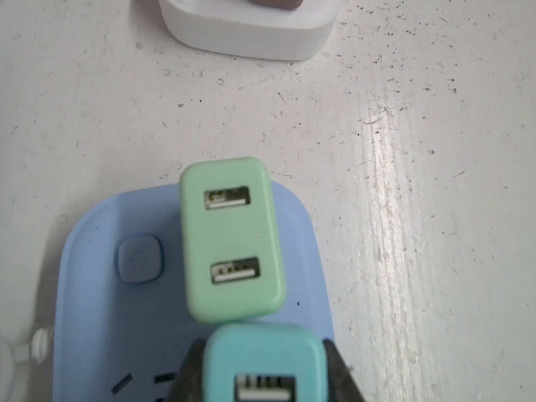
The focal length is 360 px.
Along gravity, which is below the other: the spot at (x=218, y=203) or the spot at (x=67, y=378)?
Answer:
The spot at (x=67, y=378)
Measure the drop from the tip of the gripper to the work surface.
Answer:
6.7 cm
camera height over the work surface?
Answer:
17.3 cm
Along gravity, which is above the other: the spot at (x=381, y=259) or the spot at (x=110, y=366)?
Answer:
The spot at (x=110, y=366)
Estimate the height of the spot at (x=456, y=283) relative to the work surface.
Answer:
0.0 cm
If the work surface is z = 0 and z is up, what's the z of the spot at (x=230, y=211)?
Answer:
7.6 cm
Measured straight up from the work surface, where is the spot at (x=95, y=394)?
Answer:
3.1 cm
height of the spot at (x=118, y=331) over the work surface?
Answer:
3.2 cm
